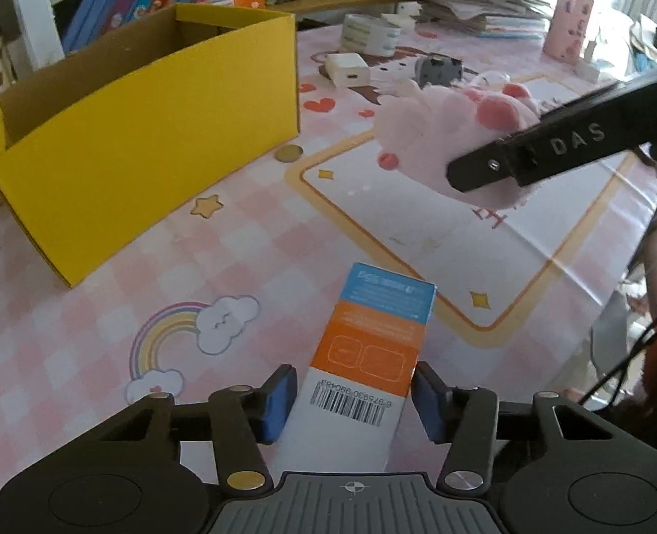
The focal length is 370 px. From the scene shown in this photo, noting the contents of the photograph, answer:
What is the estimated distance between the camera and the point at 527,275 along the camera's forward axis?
23.5cm

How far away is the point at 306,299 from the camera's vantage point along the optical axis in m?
0.23

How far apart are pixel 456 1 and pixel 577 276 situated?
615 mm

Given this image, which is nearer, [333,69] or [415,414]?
[415,414]

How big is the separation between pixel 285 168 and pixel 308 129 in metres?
0.06

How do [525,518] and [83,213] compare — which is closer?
[525,518]

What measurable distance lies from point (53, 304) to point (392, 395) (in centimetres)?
25.1

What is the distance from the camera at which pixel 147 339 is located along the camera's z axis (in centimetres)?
20.7

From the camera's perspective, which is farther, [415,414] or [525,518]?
[415,414]

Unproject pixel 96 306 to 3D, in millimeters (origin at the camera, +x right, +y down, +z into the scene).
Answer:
(-162, 26, 222)

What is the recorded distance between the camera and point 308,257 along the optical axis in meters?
0.24

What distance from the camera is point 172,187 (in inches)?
10.24

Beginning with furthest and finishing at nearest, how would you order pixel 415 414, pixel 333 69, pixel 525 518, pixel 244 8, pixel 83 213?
pixel 333 69 > pixel 244 8 > pixel 83 213 > pixel 415 414 > pixel 525 518

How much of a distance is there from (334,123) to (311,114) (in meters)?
0.03

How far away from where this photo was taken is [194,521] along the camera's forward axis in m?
0.05

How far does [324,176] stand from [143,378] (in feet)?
0.66

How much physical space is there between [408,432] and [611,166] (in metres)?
0.39

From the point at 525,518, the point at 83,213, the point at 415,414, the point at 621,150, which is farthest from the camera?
the point at 83,213

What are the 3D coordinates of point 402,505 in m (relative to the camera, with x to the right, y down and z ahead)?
(0.012, 0.040, 0.052)

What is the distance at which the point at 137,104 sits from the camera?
0.20 m

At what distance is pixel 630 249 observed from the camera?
0.25 m

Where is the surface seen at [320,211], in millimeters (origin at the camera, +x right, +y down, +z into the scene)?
(-6, -41, 270)

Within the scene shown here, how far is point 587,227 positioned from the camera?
10.48 inches
